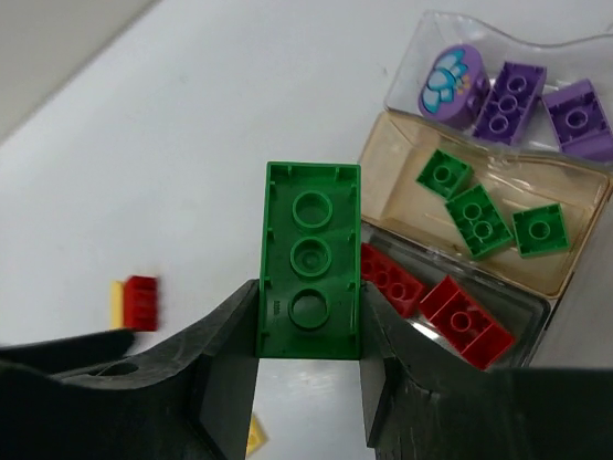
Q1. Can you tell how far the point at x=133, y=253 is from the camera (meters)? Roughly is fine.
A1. 0.54 m.

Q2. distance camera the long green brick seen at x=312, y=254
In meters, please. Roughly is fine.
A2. 0.14 m.

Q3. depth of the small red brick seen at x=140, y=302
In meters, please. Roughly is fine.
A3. 0.49 m.

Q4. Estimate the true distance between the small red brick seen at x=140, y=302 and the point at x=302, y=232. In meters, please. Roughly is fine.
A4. 0.40 m.

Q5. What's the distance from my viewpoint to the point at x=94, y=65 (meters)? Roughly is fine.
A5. 0.67 m.

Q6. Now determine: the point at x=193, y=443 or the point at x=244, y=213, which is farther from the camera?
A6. The point at x=244, y=213.

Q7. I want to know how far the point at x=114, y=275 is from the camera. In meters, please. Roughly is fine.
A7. 0.55 m.

